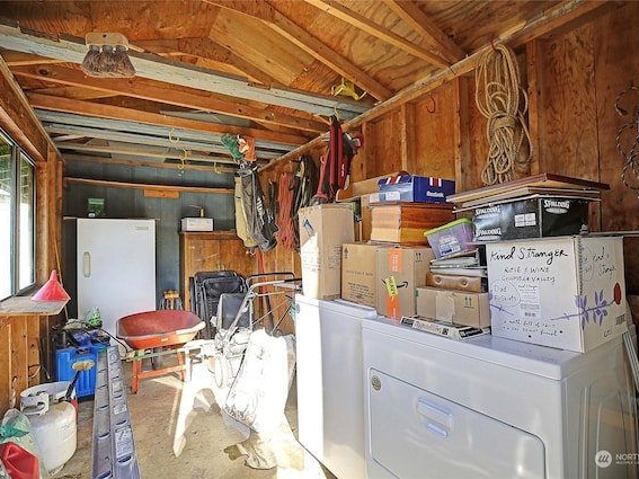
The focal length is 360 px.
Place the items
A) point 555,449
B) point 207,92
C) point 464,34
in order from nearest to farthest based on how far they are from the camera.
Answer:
1. point 555,449
2. point 464,34
3. point 207,92

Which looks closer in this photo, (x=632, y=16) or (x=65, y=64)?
(x=632, y=16)

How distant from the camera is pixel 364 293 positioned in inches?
75.8

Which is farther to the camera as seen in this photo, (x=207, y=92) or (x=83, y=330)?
(x=83, y=330)

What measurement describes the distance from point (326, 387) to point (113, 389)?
1.07m

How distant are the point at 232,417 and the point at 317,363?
1122 mm

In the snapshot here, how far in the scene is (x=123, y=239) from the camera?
15.1ft

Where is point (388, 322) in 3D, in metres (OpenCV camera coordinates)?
(0.30, 0.36, 1.57)

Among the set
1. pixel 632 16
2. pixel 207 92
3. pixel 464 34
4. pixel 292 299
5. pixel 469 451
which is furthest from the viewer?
pixel 292 299

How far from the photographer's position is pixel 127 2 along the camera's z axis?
2.05m

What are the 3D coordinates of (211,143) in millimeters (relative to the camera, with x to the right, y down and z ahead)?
(-1174, -1037, 3907)

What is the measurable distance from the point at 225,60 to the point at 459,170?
183 centimetres

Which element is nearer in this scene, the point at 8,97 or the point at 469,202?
the point at 469,202

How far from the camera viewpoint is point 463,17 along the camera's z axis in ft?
6.41

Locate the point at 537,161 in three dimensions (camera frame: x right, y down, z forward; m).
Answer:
(1.09, -0.39, 1.81)

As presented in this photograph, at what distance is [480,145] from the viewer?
7.13 ft

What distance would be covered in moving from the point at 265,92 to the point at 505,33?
1468 millimetres

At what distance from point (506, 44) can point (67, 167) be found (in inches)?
199

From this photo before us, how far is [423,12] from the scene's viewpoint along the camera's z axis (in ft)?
6.45

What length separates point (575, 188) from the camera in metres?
1.36

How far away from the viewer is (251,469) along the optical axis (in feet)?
7.26

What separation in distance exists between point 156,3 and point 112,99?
127cm

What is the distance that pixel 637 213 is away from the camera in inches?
61.1
